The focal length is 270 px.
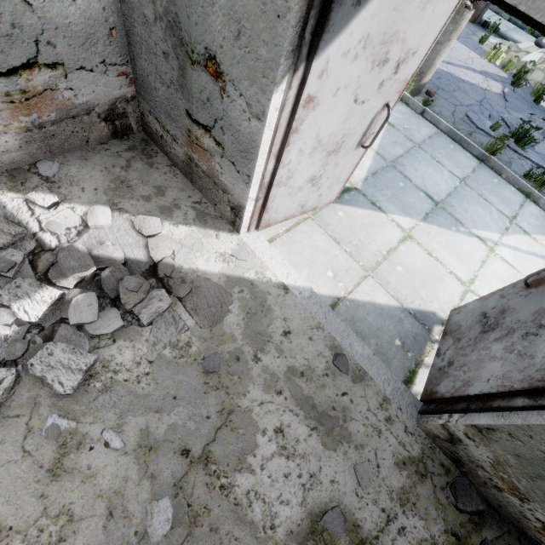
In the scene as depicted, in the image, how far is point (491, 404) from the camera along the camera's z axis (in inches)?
73.4

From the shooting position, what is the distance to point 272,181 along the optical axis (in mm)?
2367

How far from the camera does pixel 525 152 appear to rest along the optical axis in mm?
5719

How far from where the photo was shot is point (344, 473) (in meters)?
2.08

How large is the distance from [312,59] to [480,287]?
3.47m

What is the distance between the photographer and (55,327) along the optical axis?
2061mm

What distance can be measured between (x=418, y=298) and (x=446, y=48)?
5124mm

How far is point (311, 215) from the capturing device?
342 centimetres

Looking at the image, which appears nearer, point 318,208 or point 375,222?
point 318,208

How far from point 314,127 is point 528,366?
2205 millimetres

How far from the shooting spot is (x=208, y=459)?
1914 mm

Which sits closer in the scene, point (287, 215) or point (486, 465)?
point (486, 465)

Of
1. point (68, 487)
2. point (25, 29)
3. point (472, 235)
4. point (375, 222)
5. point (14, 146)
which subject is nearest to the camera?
point (68, 487)

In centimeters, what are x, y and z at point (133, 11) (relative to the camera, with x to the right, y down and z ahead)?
(-112, -210, 219)

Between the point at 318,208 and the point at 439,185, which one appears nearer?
the point at 318,208

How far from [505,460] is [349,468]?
105cm

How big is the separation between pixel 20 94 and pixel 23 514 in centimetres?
302

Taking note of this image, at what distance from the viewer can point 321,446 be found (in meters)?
2.12

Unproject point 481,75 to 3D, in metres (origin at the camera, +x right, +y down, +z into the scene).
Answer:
(5.76, -5.43, 7.51)

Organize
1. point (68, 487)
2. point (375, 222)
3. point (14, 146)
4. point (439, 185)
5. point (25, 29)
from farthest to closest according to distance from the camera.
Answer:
point (439, 185) → point (375, 222) → point (14, 146) → point (25, 29) → point (68, 487)

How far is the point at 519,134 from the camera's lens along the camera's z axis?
5.69m

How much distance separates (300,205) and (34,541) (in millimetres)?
3168

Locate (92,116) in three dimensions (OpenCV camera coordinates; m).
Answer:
(-1.82, -1.58, 2.75)
